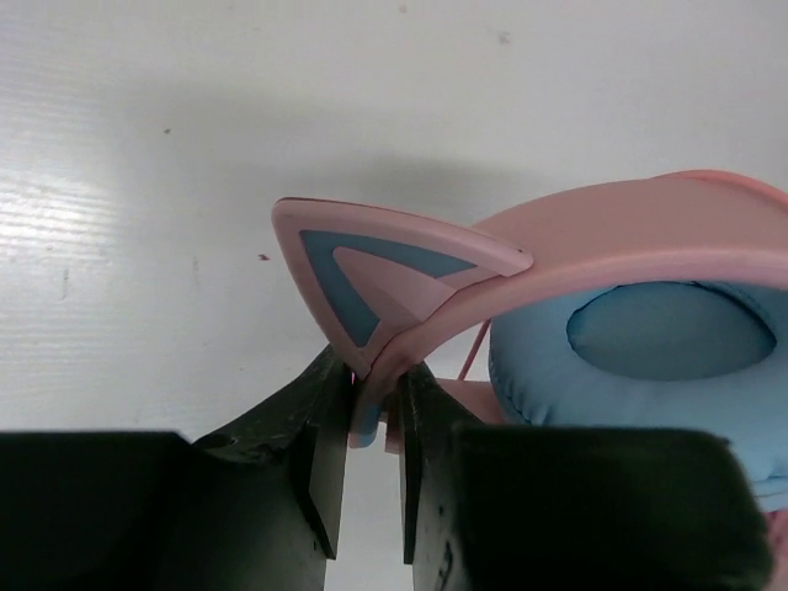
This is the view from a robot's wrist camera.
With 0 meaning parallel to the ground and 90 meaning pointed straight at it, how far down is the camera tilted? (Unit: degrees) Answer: 60 degrees
